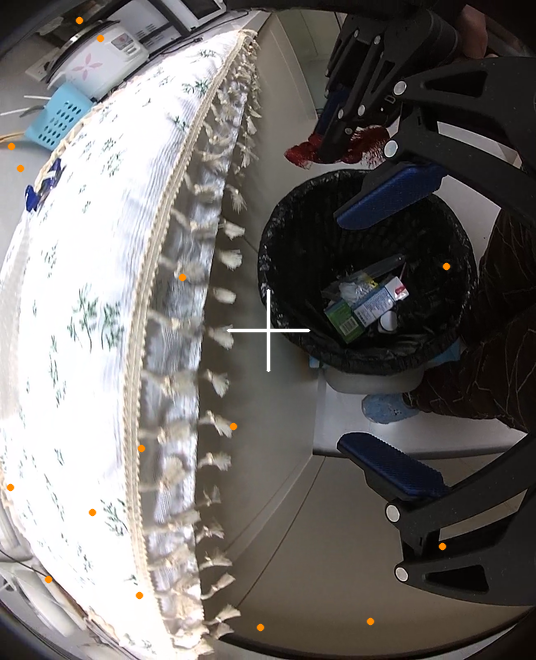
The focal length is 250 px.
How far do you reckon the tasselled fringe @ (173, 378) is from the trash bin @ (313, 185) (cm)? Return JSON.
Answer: {"result_cm": 31.5}
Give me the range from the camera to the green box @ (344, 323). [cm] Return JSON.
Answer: {"result_cm": 47.3}
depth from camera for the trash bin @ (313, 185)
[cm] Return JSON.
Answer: {"result_cm": 30.9}
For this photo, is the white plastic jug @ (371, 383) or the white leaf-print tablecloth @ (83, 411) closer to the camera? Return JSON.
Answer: {"result": "white leaf-print tablecloth"}
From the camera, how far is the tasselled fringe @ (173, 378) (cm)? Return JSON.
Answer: {"result_cm": 12.6}
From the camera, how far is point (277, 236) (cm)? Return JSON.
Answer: {"result_cm": 32.2}
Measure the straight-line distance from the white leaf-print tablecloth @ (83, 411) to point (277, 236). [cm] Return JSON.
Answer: {"result_cm": 29.8}
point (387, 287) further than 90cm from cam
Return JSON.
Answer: {"result": false}
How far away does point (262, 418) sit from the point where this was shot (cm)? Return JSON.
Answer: {"result_cm": 34.2}
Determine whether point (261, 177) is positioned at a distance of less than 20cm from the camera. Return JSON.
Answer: {"result": false}
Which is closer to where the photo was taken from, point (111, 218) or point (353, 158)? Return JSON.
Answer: {"result": "point (111, 218)"}
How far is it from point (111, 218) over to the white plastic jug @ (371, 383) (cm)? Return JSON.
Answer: {"result_cm": 64.4}
